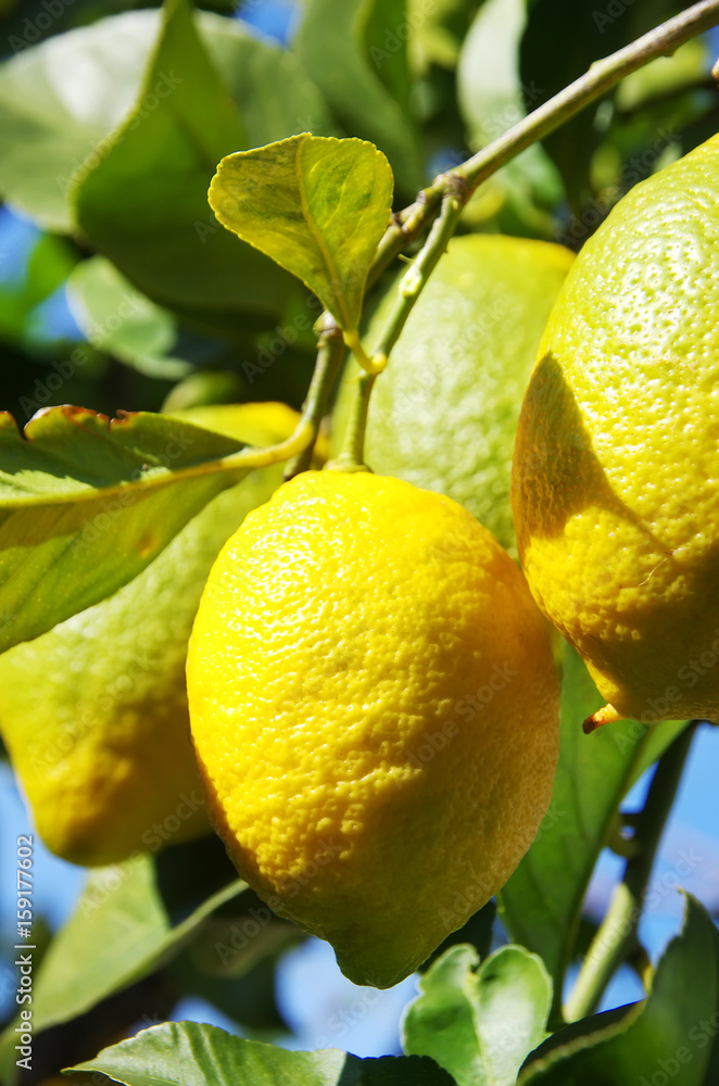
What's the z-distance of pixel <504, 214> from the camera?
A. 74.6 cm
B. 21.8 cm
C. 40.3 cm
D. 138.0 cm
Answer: C
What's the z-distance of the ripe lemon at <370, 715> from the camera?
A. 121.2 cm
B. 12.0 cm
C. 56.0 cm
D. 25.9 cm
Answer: D
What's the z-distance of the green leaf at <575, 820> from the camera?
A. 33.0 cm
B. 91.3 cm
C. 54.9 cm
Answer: A
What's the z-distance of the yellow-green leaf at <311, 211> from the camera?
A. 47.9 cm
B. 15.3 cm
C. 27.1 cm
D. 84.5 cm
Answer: C
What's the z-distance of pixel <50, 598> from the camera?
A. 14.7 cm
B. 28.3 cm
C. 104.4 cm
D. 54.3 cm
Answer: B
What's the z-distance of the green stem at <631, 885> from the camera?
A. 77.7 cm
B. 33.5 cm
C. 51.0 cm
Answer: B
